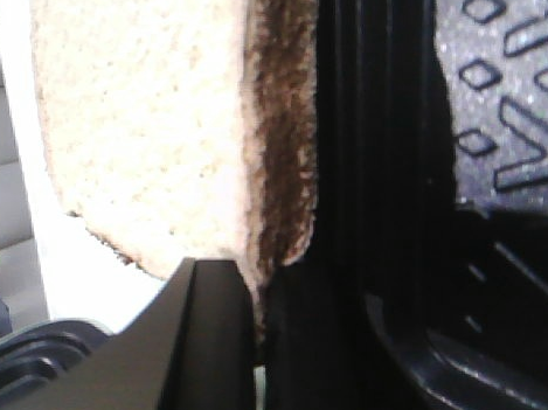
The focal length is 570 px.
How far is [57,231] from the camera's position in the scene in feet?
1.59

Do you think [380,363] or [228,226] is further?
[228,226]

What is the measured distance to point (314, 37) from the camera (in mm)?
109

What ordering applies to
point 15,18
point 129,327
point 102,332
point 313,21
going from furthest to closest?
1. point 15,18
2. point 102,332
3. point 313,21
4. point 129,327

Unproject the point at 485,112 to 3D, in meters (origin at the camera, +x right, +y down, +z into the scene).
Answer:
(0.034, -0.015, 0.094)

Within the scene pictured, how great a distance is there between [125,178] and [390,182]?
7.1 cm

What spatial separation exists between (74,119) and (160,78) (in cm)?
4.7

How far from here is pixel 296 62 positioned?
10.7 centimetres

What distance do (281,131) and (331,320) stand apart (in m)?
0.04

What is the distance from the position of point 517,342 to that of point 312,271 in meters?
0.04

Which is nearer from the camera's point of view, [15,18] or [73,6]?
[73,6]

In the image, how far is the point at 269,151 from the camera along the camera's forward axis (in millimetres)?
107

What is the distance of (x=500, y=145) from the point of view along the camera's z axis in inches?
3.67

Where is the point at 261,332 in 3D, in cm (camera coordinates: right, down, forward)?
(-0.2, 2.4, 11.0)

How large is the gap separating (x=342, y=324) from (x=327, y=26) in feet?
0.19

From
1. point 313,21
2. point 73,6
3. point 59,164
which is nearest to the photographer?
point 313,21

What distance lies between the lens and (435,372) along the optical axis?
0.12 meters

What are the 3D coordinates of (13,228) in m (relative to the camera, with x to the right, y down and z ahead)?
(-0.394, 0.035, 0.868)

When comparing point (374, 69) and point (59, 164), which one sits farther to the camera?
point (59, 164)

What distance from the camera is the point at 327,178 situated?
0.13 m

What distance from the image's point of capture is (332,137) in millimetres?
122

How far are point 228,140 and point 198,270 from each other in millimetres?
26

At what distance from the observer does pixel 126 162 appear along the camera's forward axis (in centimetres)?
14.7
